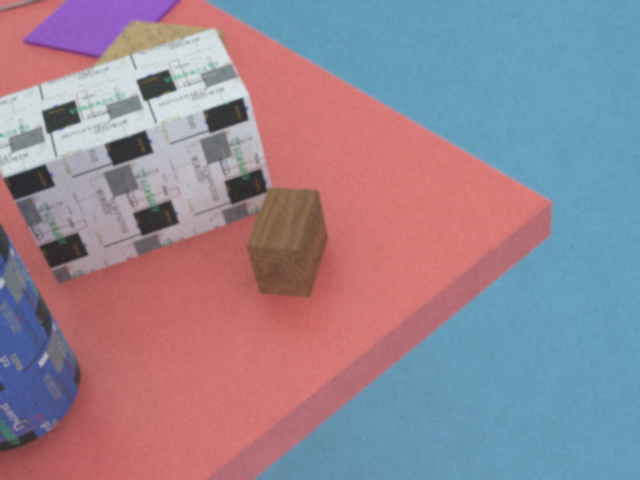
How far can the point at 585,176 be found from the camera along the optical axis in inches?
54.67

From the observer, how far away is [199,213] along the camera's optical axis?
0.513 meters

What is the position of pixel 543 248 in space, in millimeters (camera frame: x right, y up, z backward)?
(310, -12, -1304)

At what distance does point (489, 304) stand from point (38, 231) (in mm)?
856

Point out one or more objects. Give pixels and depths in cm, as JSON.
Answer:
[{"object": "block", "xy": [288, 242], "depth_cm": 45.9}]

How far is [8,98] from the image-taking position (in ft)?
1.646

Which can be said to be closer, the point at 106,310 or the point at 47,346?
the point at 47,346

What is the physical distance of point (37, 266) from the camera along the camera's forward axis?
526 millimetres

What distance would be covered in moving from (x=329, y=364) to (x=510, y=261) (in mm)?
123

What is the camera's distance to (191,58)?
0.502 m

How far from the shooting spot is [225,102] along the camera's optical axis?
472 millimetres

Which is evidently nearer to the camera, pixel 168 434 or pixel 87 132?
pixel 168 434

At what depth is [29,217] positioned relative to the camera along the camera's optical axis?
477 mm

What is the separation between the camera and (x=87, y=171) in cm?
47.1

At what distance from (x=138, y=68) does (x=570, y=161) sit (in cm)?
102.8

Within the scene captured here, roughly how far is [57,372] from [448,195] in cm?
22.5

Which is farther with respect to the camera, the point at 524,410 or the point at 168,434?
the point at 524,410

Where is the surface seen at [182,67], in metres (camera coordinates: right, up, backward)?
(-0.073, 0.091, -0.497)
